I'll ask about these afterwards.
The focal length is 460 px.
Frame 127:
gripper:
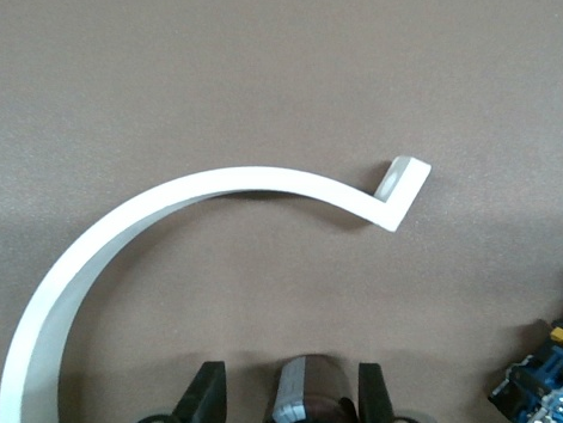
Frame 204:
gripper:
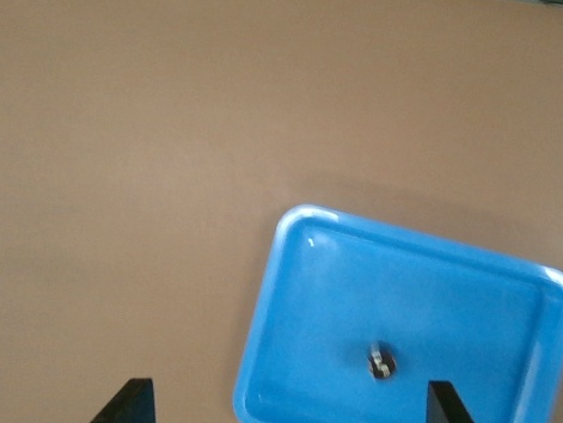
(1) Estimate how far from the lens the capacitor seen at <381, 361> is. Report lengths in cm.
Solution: ~48.3cm
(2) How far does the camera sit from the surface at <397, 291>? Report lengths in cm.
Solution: ~52.2cm
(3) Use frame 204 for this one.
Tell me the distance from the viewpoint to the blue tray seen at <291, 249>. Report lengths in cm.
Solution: ~53.3cm
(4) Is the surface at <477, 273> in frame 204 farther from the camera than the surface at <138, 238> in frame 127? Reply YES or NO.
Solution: YES
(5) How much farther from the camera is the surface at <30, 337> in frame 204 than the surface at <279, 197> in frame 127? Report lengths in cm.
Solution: 42.5cm
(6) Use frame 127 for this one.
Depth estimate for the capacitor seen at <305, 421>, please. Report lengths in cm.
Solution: ~12.3cm
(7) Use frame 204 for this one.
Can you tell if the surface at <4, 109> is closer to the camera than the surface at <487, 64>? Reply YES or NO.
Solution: NO
